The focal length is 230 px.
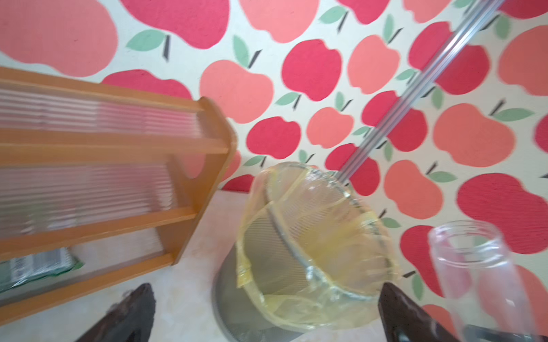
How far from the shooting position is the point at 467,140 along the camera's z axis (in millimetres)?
640

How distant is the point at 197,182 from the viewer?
365 mm

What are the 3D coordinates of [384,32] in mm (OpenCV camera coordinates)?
(287, -340, 597)

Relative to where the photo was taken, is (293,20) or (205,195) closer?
(205,195)

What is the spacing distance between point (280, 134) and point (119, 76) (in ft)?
1.333

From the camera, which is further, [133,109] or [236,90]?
[236,90]

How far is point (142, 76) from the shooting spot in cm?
43.0

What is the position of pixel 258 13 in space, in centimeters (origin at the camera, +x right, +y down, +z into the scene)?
(-3.1, -29.5, 44.7)

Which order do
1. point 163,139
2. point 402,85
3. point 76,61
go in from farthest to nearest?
point 402,85 > point 76,61 > point 163,139

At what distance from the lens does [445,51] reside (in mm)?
686

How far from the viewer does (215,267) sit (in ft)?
1.654

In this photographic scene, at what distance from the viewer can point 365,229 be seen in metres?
0.411

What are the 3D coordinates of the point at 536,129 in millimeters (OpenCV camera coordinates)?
(602, -91, 542)

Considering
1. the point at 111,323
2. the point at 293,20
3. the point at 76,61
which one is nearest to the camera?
the point at 111,323

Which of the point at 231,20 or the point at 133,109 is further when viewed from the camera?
the point at 231,20

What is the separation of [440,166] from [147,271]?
78.4 cm

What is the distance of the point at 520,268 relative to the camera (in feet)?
1.764

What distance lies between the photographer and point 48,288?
1.086 feet

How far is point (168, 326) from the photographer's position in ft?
1.269

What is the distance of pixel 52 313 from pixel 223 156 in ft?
1.065

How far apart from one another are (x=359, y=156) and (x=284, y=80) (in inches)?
17.69

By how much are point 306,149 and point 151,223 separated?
1.779 feet

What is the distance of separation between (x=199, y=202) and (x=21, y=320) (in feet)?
0.884
